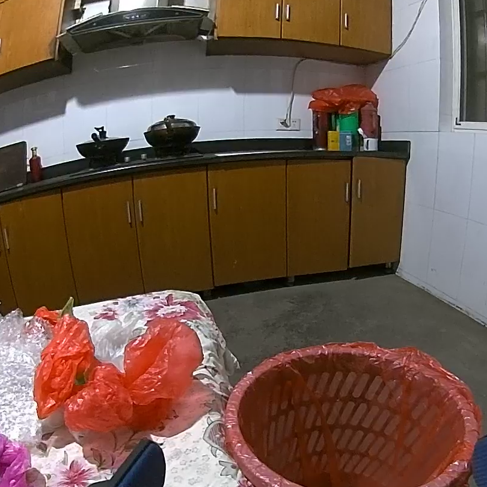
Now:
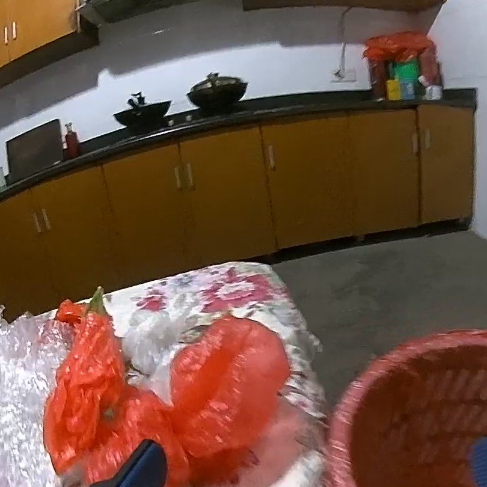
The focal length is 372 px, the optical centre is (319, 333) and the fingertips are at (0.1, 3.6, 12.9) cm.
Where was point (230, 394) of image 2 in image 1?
[162, 363]
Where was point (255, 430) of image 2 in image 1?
[176, 395]
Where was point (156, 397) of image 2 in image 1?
[114, 367]
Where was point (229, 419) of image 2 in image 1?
[160, 377]
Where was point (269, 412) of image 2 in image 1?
[187, 383]
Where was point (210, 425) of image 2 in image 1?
[148, 382]
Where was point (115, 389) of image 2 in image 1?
[88, 360]
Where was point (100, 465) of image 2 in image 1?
[76, 403]
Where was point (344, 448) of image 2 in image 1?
[235, 409]
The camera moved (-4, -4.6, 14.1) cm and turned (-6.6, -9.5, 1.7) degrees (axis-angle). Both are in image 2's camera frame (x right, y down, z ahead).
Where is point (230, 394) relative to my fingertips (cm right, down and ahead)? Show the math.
In image 1: (162, 363)
Lens distortion: noticeable, but triangulation still works here
With the camera's turn undone = (162, 363) rotated by (6.6, 9.5, -1.7) degrees = (231, 323)
Shift in y = 323 - 394 = -71 px
Pixels from centre = 323 - 333 = -10 px
Depth = (focal length · move down - pixels from centre · move ahead) / shift = (372 · (-4.6) - (-10) · 14.1) / (-71) = (-1711.2 - (-141)) / (-71) = -1570.2 / (-71) = 22.1 cm
Right of the camera ≈ -5.5 cm
Down from the camera ≈ 3.7 cm
Offset = (right, down, depth) - fingertips = (-5.5, 3.7, 22.1) - (0.1, 3.6, 12.9) = (-5.6, 0.1, 9.2) cm
If I closed now, would that point be between the fingertips? no
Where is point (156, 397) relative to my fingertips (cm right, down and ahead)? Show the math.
In image 1: (114, 367)
Lens distortion: noticeable, but triangulation still works here
With the camera's turn undone = (114, 367) rotated by (6.6, 9.5, -1.7) degrees = (189, 328)
Shift in y = 328 - 397 = -69 px
Pixels from centre = 328 - 333 = -5 px
Depth = (focal length · move down - pixels from centre · move ahead) / shift = (372 · (-4.6) - (-5) · 14.1) / (-69) = (-1711.2 - (-70.5)) / (-69) = -1640.7 / (-69) = 23.8 cm
Right of the camera ≈ -11.4 cm
Down from the camera ≈ 4.4 cm
Offset = (right, down, depth) - fingertips = (-11.4, 4.4, 23.8) - (0.1, 3.6, 12.9) = (-11.5, 0.8, 10.9) cm
If I closed now, would that point be between the fingertips? no
